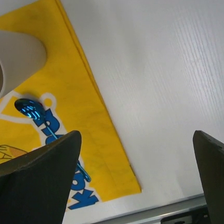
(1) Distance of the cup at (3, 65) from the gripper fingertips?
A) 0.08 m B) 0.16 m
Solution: B)
